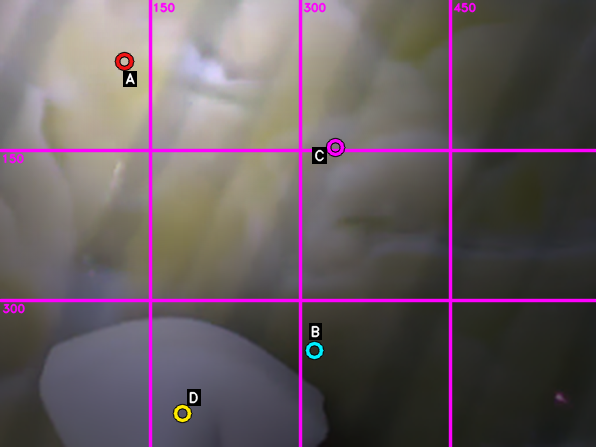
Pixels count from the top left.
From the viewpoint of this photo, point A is 0.264 m away.
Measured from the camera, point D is 0.184 m away.
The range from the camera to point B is 0.267 m.
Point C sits 0.267 m from the camera.
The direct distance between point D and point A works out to 0.112 m.
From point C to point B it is 0.052 m.
